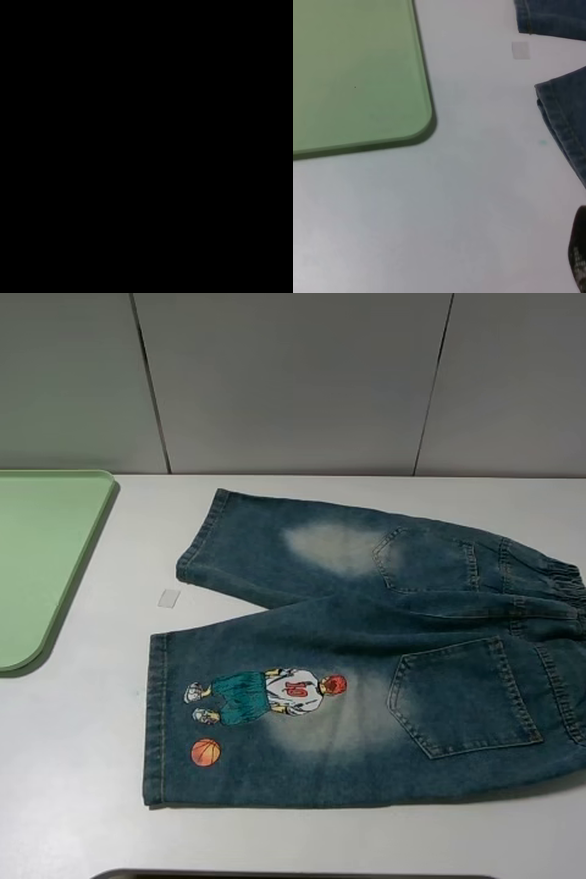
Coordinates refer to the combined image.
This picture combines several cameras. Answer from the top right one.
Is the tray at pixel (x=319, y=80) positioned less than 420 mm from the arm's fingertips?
yes
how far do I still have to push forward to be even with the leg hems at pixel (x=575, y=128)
About 202 mm, forward only.
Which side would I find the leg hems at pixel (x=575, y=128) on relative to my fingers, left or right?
Hmm, right.
